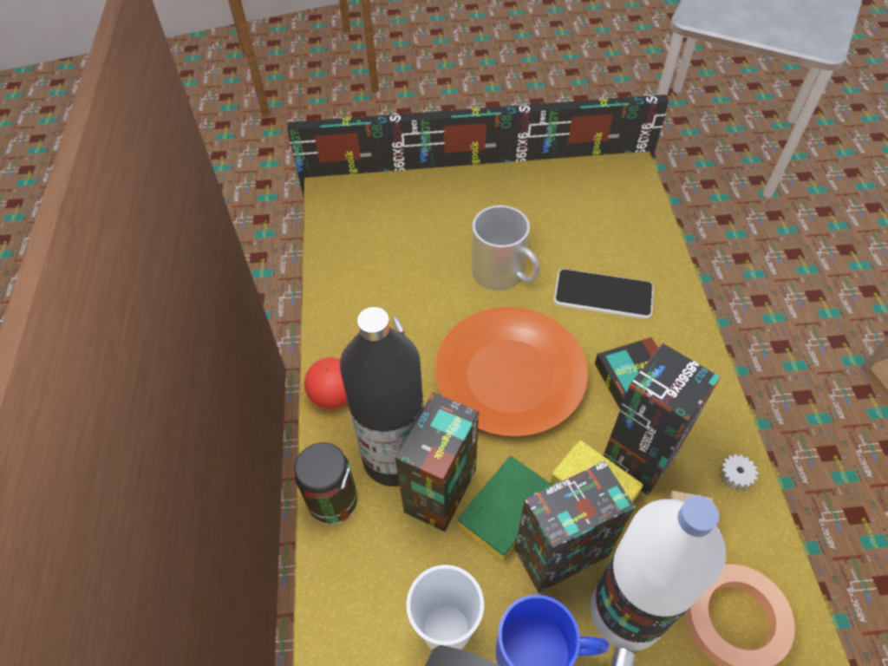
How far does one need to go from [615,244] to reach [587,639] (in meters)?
0.65

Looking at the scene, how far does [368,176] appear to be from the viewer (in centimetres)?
128.9

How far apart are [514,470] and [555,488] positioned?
0.17m

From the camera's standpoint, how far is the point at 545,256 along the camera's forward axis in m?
1.17

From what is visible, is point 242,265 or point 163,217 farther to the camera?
point 242,265

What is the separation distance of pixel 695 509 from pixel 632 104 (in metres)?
0.83

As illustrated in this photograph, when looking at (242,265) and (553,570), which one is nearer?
(553,570)

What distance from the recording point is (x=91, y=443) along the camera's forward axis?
0.71 meters

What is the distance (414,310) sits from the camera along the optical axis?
111.4cm

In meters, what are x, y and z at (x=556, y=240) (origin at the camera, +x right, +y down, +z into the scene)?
(0.186, -0.153, 1.193)

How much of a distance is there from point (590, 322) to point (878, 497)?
3.218 feet

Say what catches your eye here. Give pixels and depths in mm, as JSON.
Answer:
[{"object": "bottle", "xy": [381, 392], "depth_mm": 753}]

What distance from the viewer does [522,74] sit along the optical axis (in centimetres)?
251.7

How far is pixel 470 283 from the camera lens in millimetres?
1143

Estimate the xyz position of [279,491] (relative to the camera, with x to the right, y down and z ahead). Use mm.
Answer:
(-369, 355, 1612)

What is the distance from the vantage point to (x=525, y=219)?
1.08 metres

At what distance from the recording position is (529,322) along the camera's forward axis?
1076 mm

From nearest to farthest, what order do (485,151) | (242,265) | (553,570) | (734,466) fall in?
(553,570) → (734,466) → (485,151) → (242,265)
